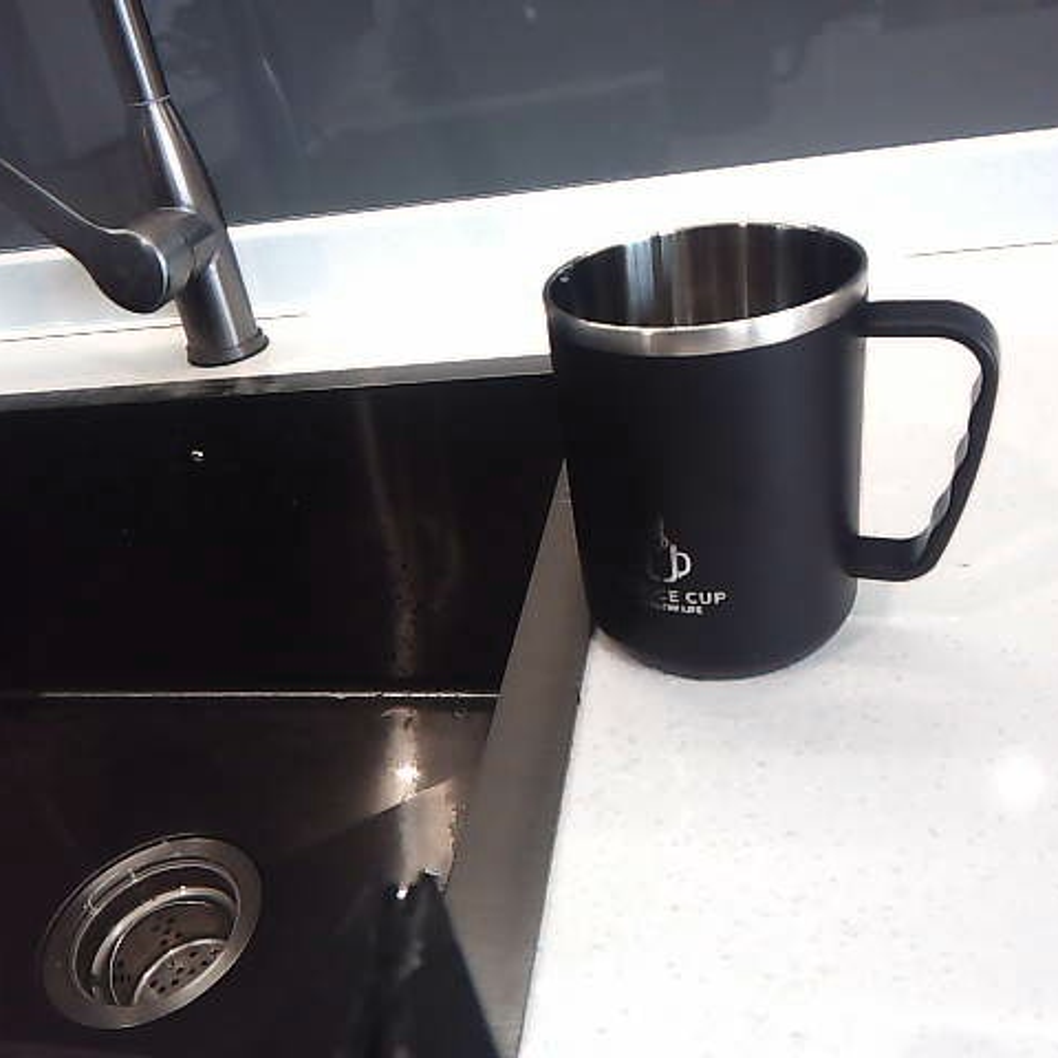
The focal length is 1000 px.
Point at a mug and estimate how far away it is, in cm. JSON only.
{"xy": [719, 441], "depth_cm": 25.2}
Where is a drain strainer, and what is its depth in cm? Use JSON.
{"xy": [153, 929], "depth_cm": 45.3}
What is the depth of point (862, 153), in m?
0.553
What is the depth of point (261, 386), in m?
0.516
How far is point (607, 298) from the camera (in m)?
0.299
